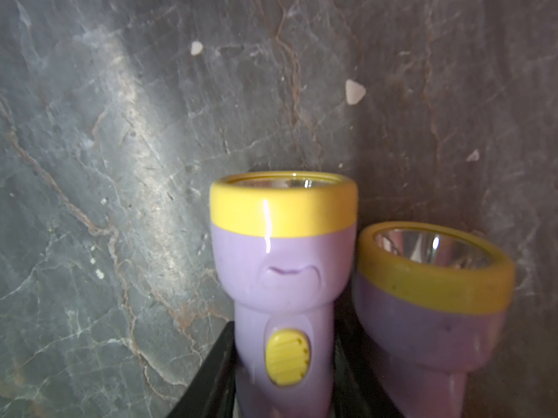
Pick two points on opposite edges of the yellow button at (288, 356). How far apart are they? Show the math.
True span: about 1.3 cm
Edge pixels: (265, 358), (309, 356)
Apparent span = sqrt((309 - 265)^2 + (358 - 356)^2) = 44 px
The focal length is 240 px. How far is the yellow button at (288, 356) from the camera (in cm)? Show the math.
Depth = focal length * true span / apparent span = 240 * 1.3 / 44 = 7.1 cm
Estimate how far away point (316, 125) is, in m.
0.096
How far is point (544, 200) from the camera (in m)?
0.108
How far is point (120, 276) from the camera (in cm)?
10.1
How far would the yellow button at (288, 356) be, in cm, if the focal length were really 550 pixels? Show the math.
Depth = focal length * true span / apparent span = 550 * 1.3 / 44 = 16.2 cm
